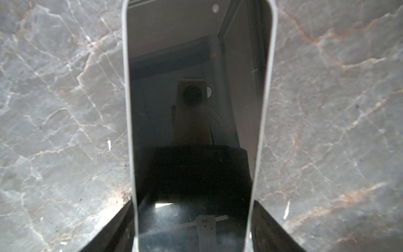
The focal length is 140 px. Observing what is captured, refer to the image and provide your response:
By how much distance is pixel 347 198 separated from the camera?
3.90 inches

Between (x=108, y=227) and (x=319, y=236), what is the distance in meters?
0.143

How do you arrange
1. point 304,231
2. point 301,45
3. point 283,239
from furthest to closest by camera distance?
point 304,231 > point 301,45 > point 283,239

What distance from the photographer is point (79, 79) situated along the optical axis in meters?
0.082

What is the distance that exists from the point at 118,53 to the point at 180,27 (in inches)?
1.47

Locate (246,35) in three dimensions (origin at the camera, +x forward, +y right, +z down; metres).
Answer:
(0.079, 0.030, -0.048)

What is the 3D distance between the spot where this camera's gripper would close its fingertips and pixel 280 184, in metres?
0.062

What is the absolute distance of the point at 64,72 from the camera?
8.1cm

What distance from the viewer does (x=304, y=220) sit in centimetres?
10.2

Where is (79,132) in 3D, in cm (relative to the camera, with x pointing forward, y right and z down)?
(8.7, -7.0, 0.4)

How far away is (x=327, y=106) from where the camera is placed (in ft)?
0.286

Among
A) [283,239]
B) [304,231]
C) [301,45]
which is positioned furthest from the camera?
[304,231]

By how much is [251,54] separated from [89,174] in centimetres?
12.2

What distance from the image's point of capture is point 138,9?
76 millimetres

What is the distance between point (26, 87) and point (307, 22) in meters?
0.164

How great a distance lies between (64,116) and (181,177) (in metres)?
0.079

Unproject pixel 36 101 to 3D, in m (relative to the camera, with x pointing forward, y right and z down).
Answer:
(0.083, -0.092, -0.014)

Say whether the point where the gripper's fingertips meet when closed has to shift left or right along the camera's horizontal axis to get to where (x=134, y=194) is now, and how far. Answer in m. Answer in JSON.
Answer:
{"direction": "left", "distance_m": 0.038}

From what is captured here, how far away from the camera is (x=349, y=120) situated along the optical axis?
0.089 m

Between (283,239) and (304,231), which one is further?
(304,231)

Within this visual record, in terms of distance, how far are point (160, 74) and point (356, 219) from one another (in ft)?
0.546

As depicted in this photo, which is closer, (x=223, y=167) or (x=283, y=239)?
(x=283, y=239)

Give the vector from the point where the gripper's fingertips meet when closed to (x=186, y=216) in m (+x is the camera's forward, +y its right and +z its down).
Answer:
(0.000, -0.003, 0.006)

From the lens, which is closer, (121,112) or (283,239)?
(283,239)

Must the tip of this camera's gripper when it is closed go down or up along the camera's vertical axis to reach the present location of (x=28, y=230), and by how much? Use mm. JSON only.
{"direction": "down", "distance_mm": 19}

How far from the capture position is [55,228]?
3.88 inches

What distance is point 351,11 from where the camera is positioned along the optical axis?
78 mm
